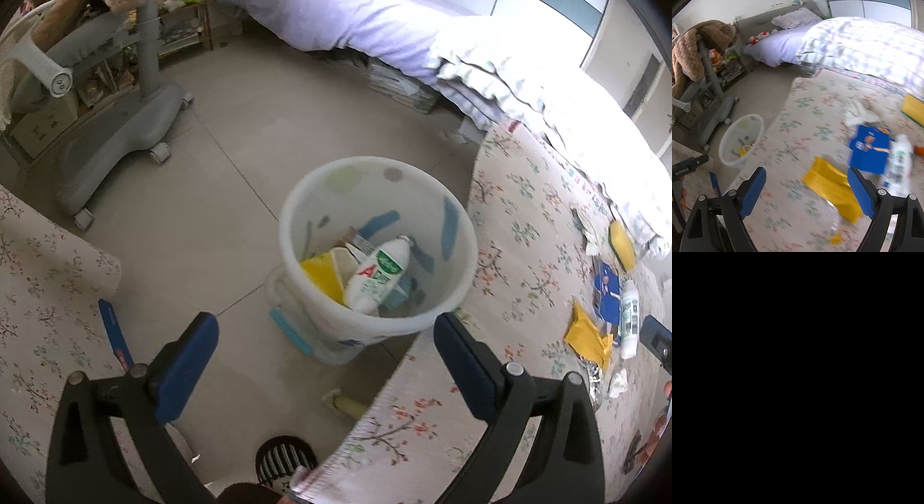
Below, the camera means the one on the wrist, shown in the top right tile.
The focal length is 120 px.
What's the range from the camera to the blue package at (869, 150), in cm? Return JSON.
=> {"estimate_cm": 18.0}
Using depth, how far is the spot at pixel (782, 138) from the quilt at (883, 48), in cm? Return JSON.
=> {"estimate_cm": 37.8}
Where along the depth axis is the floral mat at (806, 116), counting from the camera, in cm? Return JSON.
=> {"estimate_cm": 29.0}
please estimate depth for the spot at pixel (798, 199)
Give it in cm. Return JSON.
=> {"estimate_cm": 18.3}
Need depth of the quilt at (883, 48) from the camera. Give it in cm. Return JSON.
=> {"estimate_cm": 22.1}
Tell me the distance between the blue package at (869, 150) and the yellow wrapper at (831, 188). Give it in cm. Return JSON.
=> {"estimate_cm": 9.3}
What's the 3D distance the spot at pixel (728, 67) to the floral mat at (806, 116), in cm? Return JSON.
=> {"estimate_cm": 172.2}
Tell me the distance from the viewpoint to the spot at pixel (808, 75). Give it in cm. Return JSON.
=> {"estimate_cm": 98.8}
